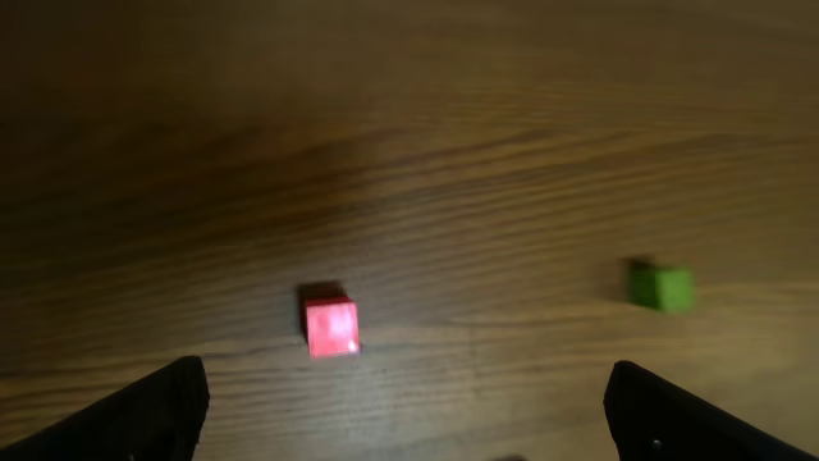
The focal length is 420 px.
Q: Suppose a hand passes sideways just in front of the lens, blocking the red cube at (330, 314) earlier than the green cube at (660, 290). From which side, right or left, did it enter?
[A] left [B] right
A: [A] left
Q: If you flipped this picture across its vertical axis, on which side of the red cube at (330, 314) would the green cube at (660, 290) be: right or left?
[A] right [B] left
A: [B] left
